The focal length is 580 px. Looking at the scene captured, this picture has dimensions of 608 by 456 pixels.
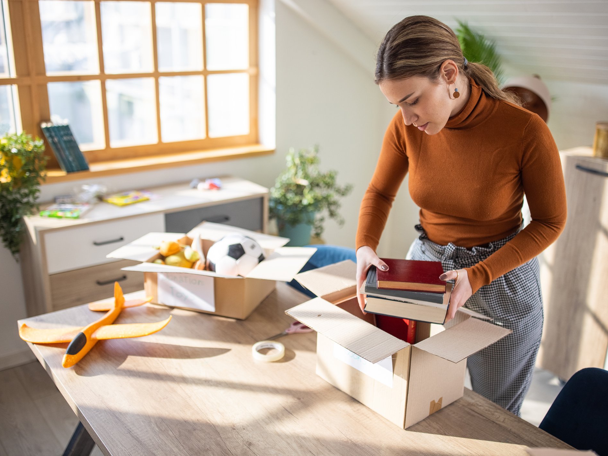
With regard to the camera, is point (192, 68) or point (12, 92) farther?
point (192, 68)

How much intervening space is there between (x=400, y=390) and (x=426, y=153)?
2.27 feet

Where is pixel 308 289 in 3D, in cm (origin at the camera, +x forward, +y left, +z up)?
(153, -1, -16)

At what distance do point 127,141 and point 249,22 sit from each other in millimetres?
1035

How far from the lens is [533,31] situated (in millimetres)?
2639

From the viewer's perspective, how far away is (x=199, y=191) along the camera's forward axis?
316 centimetres

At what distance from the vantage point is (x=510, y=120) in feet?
4.89

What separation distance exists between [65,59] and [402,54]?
90.1 inches

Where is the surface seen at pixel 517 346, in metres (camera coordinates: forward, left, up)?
(1.68, -0.62, -0.35)

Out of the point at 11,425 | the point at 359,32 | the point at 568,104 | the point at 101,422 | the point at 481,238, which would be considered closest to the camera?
the point at 101,422

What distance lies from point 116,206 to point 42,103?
2.14 feet

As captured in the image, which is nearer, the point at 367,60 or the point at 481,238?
the point at 481,238

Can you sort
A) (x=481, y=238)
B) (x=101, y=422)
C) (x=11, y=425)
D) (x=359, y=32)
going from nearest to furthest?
(x=101, y=422) → (x=481, y=238) → (x=11, y=425) → (x=359, y=32)

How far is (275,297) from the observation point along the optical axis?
75.2 inches

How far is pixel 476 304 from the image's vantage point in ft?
5.63

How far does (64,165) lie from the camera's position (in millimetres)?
2877

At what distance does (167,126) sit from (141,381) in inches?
97.0

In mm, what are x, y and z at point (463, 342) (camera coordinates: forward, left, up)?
(1270, -350, -252)

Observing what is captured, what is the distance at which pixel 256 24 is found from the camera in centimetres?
355

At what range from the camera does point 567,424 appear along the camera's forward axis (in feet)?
4.54

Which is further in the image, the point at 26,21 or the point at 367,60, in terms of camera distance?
the point at 367,60

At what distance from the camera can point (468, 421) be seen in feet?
4.35

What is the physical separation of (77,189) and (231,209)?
788 millimetres
